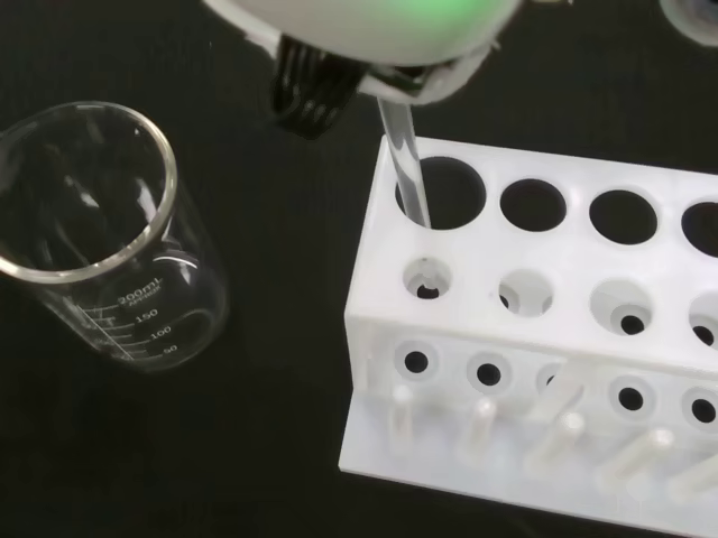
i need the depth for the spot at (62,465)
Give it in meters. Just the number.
0.280
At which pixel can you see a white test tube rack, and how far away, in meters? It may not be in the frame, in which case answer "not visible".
(539,337), 0.207 m
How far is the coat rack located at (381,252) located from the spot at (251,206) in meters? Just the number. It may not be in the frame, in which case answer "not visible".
not visible
